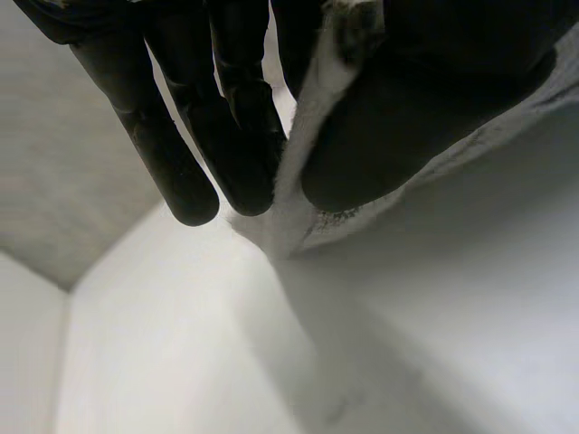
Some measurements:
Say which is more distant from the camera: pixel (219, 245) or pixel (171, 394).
Pixel (219, 245) is the farther one.
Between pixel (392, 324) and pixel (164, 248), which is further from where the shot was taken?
The more distant is pixel (164, 248).
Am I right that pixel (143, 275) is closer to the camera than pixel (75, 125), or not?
Yes
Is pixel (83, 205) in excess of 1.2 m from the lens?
No
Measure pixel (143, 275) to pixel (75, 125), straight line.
It comes to 0.293 m.
